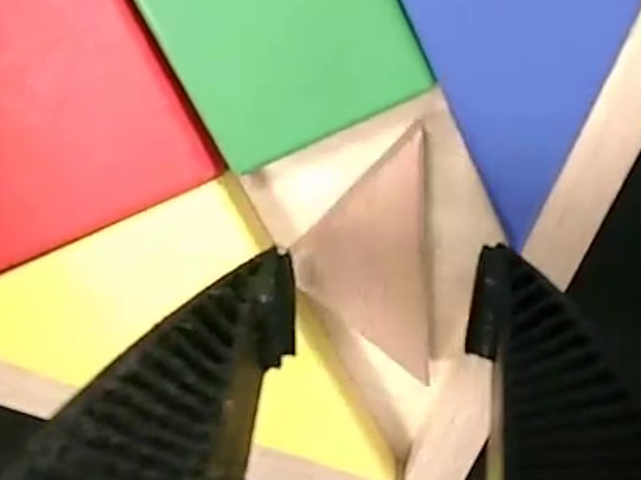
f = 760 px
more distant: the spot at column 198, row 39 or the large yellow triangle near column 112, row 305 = the large yellow triangle near column 112, row 305
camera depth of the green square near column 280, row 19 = 11.3 cm
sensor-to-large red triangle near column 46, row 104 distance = 12.3 cm
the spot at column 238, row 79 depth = 11.7 cm
